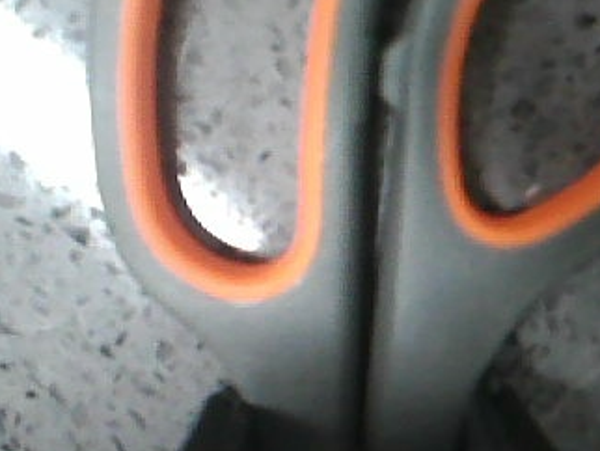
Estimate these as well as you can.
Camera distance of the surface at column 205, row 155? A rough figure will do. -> 5 in
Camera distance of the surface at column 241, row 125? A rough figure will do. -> 5 in
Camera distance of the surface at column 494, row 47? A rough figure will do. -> 4 in
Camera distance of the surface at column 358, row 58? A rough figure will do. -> 4 in
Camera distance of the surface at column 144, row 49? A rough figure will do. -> 4 in
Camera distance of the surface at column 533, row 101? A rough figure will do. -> 4 in
